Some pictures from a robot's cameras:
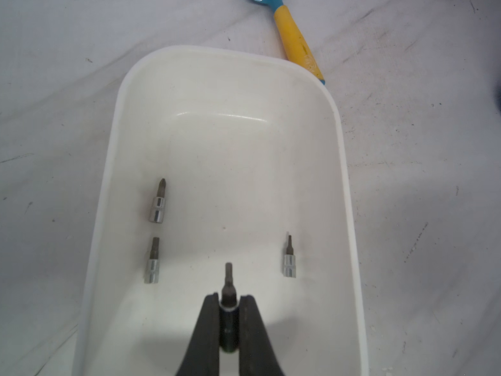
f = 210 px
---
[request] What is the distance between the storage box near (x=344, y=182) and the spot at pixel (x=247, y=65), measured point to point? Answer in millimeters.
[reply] 114
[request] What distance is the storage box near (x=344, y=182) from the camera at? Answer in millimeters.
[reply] 162
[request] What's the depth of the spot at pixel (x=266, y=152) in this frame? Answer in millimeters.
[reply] 223
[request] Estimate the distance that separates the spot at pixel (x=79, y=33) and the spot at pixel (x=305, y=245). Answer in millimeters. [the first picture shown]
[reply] 304
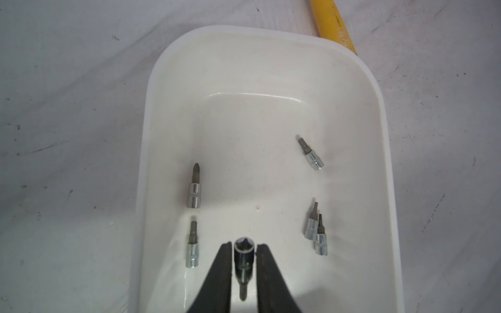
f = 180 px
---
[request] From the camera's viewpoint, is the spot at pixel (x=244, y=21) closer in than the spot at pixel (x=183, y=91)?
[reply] no
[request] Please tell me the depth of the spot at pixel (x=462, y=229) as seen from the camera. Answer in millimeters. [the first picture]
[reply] 264
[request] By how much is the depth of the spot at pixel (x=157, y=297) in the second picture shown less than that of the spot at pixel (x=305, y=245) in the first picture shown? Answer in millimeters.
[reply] 87
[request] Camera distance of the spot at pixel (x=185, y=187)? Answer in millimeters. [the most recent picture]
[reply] 158
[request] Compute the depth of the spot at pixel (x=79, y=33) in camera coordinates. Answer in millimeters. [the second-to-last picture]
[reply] 210
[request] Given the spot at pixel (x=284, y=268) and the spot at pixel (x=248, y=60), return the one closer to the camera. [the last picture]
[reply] spot at pixel (x=248, y=60)
